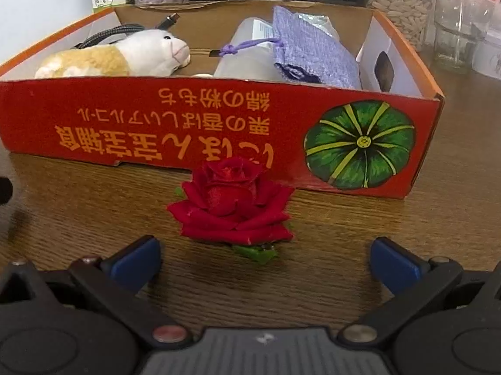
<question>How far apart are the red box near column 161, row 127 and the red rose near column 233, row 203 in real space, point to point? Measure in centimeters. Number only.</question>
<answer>6.8</answer>
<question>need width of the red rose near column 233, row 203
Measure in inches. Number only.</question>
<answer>2.0</answer>
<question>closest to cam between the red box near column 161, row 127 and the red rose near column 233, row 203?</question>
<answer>red rose</answer>
